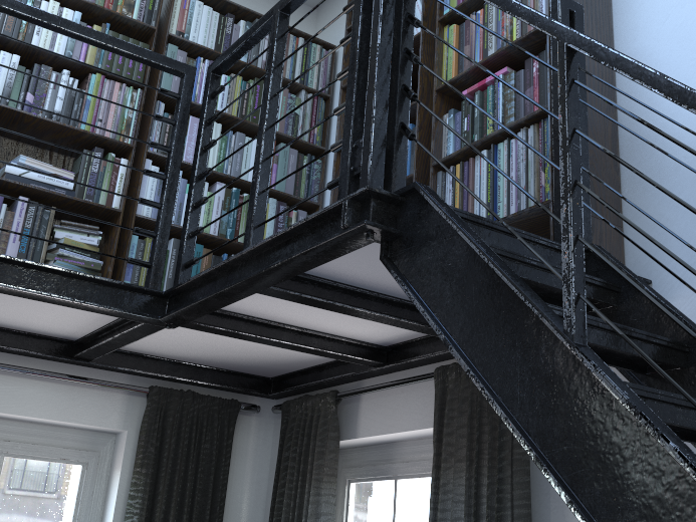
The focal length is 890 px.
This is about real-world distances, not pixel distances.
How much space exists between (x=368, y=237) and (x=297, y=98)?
2.36 metres

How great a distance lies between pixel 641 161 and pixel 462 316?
1115 millimetres

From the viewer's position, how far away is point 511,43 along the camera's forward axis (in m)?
1.80

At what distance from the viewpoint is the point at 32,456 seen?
3583 millimetres

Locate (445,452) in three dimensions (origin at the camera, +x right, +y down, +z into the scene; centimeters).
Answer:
(31, 59, 282)

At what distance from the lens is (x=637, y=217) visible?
2.52m

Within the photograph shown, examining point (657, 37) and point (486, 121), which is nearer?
point (657, 37)

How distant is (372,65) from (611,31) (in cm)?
105

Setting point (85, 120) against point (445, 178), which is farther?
point (85, 120)

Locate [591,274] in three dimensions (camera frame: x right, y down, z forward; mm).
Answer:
(613, 34, 2231)

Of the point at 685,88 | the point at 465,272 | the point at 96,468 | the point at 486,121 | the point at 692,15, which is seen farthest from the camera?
the point at 96,468

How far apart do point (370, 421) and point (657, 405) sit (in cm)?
194

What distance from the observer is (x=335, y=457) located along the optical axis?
3448 millimetres

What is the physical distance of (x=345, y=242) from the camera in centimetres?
204

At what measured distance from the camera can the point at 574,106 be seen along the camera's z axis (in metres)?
1.60

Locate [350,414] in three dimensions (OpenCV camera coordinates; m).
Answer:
(0.01, 0.60, 3.55)

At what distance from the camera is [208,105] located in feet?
10.0

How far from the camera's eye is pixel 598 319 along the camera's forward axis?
5.87ft

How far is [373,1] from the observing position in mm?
2259

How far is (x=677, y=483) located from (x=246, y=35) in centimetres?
210

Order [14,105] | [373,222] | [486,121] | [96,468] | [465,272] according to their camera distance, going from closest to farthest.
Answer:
1. [465,272]
2. [373,222]
3. [486,121]
4. [14,105]
5. [96,468]

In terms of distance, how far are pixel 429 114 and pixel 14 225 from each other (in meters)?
1.58

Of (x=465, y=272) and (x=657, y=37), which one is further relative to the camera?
(x=657, y=37)
